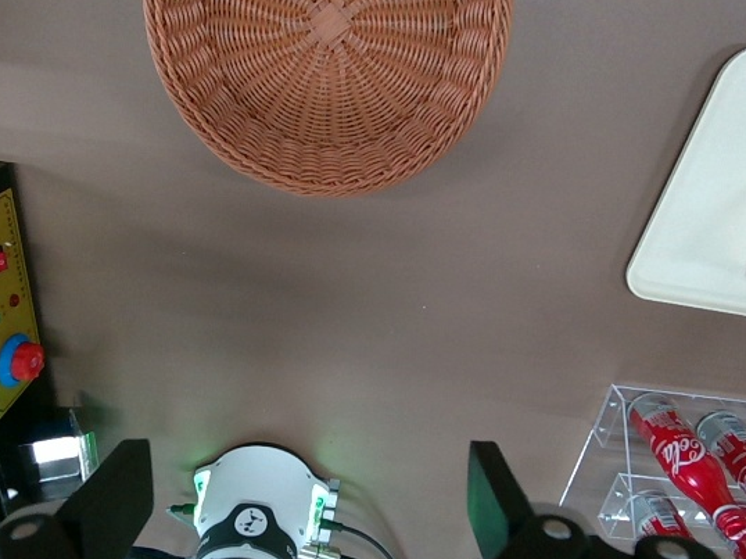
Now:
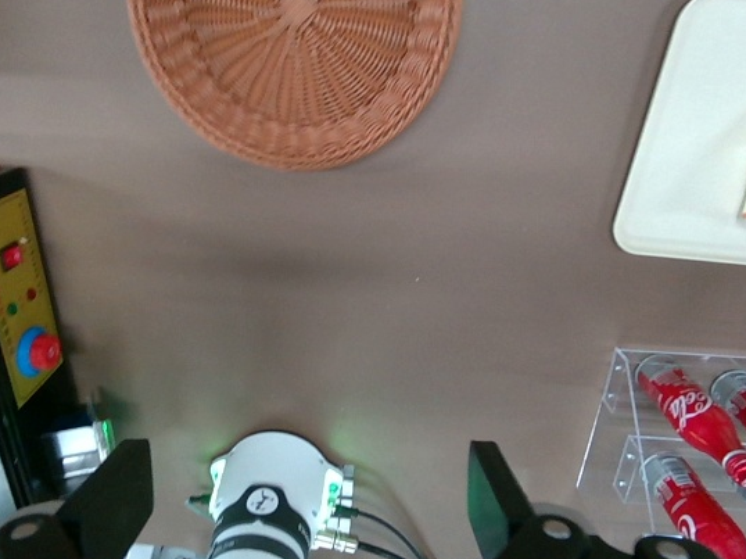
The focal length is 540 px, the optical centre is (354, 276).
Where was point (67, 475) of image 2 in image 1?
[42, 481]
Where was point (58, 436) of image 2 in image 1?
[37, 444]
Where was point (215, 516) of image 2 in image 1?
[200, 531]
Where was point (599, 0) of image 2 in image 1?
[645, 45]
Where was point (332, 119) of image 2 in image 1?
[353, 143]
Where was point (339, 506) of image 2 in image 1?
[323, 520]
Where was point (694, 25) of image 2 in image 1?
[736, 79]
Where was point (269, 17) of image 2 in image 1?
[297, 30]
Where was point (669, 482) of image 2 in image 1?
[654, 522]
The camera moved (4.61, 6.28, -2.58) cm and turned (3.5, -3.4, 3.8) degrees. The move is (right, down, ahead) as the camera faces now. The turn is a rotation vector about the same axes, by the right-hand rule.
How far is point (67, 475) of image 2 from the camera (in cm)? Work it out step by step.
Match in image 1: (42, 481)
Lens distortion: small
Without the rotation = (42, 481) rotated by (-3.5, 3.4, -3.8) degrees = (91, 532)
Disparity in y = 532 − 475 = 57 px
Pixels from centre = 532 − 276 = 256 px
Depth = (focal length × move down − pixels from centre × move ahead) ÷ disparity = (540 × 6.28 − 256 × (-2.58)) ÷ 57 = (3391.2 − (-660.48)) ÷ 57 = 4051.68 ÷ 57 = 71.1 cm
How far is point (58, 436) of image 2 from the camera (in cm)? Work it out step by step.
Match in image 1: (37, 444)
Lens distortion: small
Without the rotation = (37, 444) rotated by (-3.5, 3.4, -3.8) degrees = (85, 494)
Disparity in y = 494 − 436 = 58 px
Pixels from centre = 494 − 276 = 218 px
Depth = (focal length × move down − pixels from centre × move ahead) ÷ disparity = (540 × 6.28 − 218 × (-2.58)) ÷ 58 = (3391.2 − (-562.44)) ÷ 58 = 3953.64 ÷ 58 = 68.2 cm
